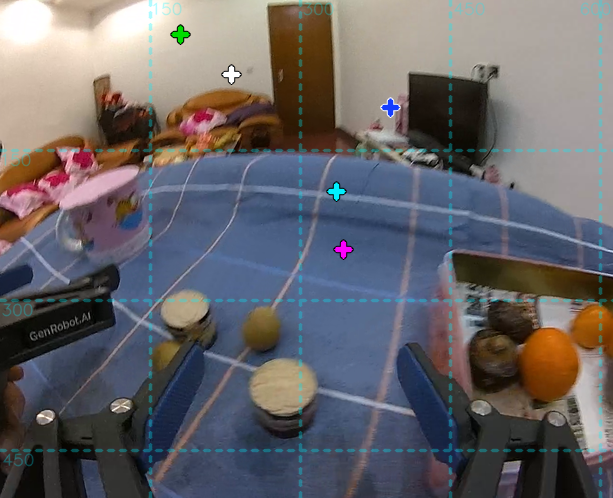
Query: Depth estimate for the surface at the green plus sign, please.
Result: It's roughly 302.4 centimeters from the lens.
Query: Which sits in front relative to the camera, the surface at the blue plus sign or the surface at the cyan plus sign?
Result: The nearer one is the surface at the cyan plus sign.
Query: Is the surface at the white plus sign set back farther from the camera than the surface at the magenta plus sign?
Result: Yes
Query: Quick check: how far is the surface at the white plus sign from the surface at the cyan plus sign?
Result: My estimate is 417.4 centimeters.
